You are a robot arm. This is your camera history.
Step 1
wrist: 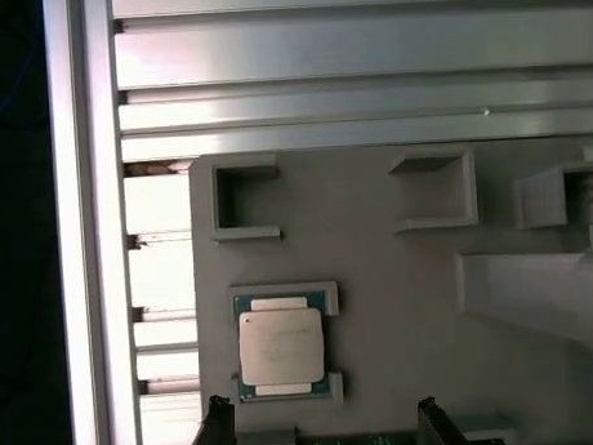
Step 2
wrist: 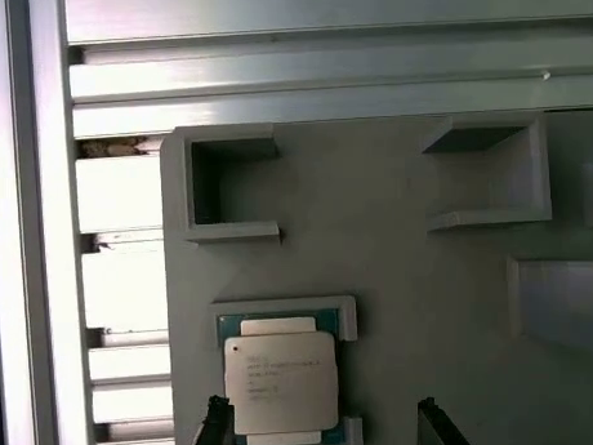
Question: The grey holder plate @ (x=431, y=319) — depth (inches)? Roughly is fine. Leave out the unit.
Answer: 8

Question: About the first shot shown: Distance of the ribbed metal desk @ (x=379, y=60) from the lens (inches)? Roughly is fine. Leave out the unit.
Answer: 11

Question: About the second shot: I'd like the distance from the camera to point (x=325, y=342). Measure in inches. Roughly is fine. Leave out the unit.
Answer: 8

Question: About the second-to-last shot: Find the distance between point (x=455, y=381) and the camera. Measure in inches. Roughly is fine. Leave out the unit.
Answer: 11

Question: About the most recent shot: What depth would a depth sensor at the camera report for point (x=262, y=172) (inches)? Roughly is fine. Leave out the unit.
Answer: 8

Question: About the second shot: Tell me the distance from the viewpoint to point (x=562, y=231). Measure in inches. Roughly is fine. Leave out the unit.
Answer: 8

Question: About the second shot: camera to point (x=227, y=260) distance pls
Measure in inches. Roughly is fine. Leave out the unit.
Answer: 8

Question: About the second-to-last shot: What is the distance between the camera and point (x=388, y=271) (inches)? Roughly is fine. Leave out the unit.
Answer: 11

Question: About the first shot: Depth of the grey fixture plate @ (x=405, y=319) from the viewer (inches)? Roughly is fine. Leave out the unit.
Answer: 11

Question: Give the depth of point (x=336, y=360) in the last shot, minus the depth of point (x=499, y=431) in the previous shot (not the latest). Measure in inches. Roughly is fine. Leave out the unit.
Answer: -2

